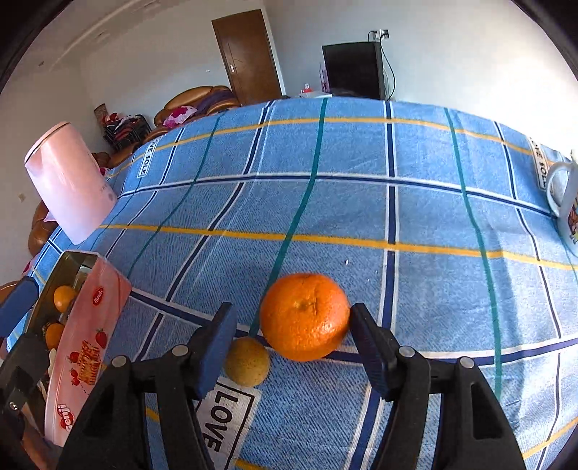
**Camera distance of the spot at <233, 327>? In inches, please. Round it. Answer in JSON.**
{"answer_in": 4}

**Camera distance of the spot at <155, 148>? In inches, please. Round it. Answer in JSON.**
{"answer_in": 12}

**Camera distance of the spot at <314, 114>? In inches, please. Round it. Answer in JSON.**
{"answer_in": 9}

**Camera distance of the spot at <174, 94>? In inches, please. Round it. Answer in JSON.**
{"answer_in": 109}

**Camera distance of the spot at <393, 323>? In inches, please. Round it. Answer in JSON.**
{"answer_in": 4}

